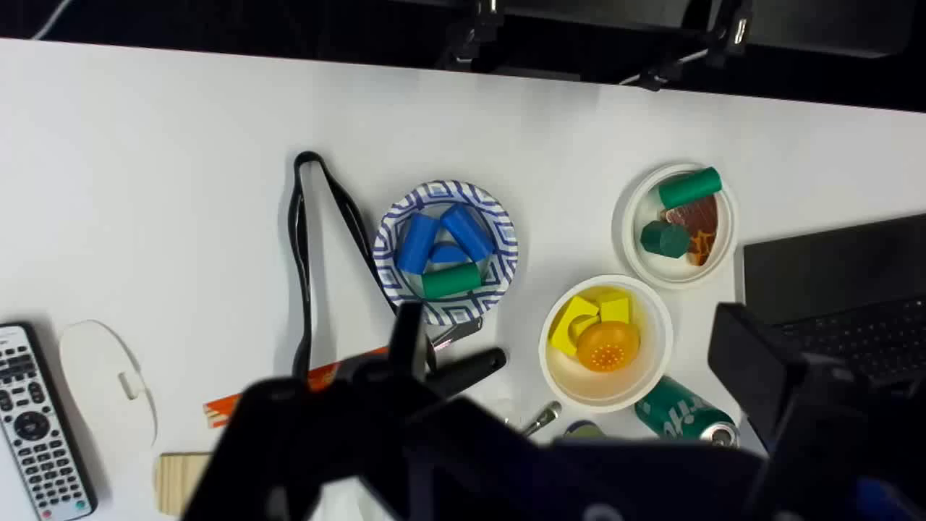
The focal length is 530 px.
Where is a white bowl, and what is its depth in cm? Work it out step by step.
Location: (599, 393)
Edges: (552, 389), (660, 297)
Span in the image = √((660 - 552)² + (389 - 297)²) = 142 px
Real span ≈ 15.5 cm
Distance = focal length × real span / span in the image = 530 × 15.5 / 142 = 57.9 cm
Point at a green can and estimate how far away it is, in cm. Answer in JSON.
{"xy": [676, 413], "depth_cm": 57.7}
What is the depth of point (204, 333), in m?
0.549
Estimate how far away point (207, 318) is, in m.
0.547
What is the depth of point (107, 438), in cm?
54.6
